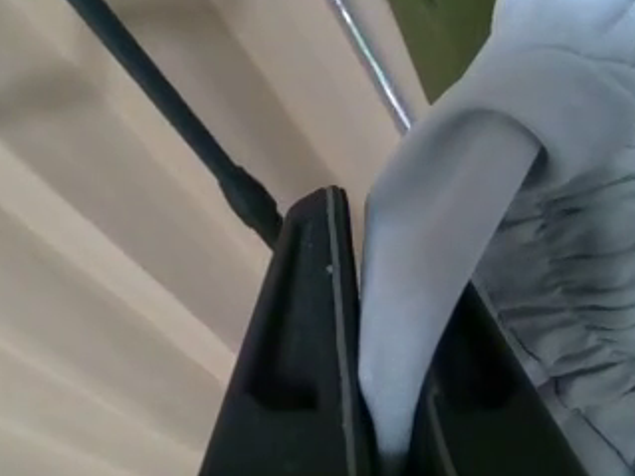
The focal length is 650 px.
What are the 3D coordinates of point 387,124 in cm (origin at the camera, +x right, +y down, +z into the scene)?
(7.6, -12.6, 72.6)

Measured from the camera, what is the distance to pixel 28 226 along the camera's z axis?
747 millimetres

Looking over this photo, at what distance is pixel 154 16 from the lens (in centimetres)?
61.6

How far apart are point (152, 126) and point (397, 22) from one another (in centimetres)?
28.7

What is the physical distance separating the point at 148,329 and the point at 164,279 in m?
0.108

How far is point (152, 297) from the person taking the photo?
2.891 feet

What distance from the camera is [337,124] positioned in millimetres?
731

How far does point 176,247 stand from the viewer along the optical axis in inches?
32.80

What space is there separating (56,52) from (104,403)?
61.2 cm

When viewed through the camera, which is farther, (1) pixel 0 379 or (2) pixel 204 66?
(1) pixel 0 379

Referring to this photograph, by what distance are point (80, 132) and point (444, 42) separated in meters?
0.386

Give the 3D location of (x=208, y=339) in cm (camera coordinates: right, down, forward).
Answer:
(-16.7, 15.3, 97.4)

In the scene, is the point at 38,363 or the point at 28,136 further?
the point at 38,363

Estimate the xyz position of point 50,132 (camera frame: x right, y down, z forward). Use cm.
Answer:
(-28.1, -11.1, 67.5)

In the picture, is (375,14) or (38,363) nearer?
(375,14)

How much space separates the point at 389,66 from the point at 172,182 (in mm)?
285

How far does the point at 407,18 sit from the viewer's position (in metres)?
0.583

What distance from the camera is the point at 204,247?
33.48 inches

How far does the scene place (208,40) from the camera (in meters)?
0.645

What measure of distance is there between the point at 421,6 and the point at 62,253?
512 millimetres

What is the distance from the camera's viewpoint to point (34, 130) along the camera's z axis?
2.191 ft
